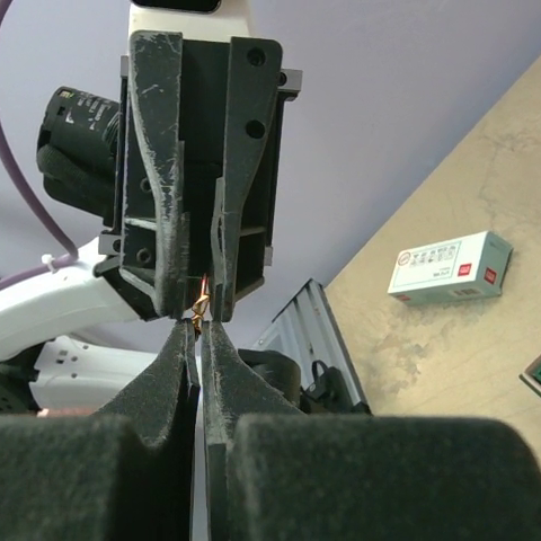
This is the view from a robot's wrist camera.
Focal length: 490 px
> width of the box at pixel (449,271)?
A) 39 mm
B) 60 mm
B
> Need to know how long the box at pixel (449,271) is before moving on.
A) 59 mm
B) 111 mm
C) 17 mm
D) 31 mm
B
